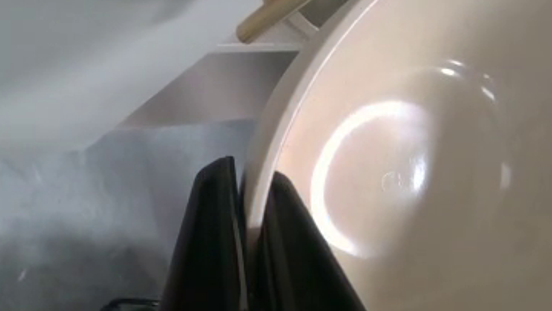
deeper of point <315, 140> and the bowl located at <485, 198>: the bowl located at <485, 198>
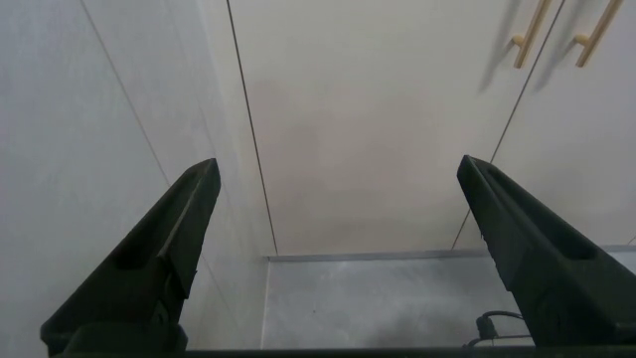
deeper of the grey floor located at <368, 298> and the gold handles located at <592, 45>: the grey floor
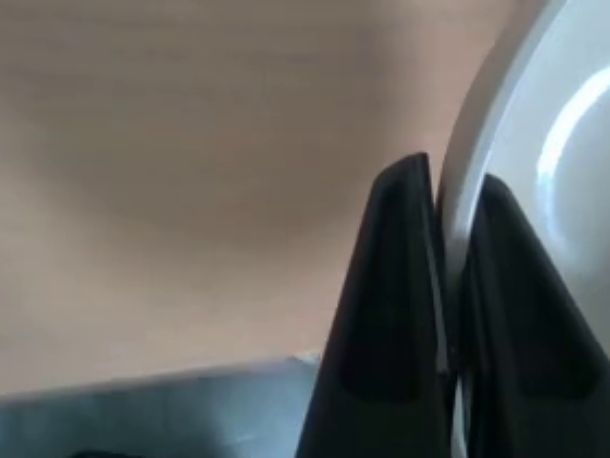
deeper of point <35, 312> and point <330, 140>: point <330, 140>
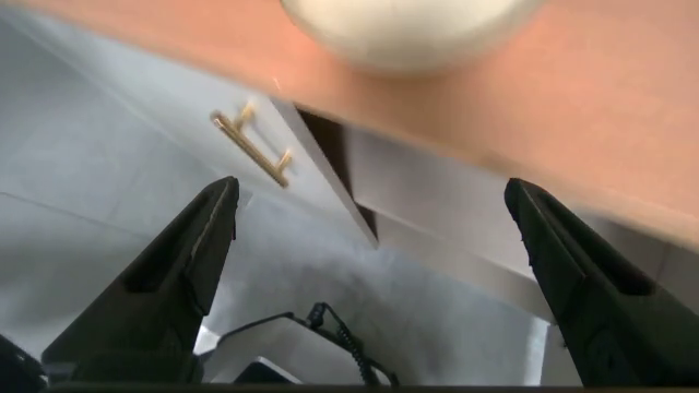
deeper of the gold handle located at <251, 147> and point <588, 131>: the gold handle located at <251, 147>
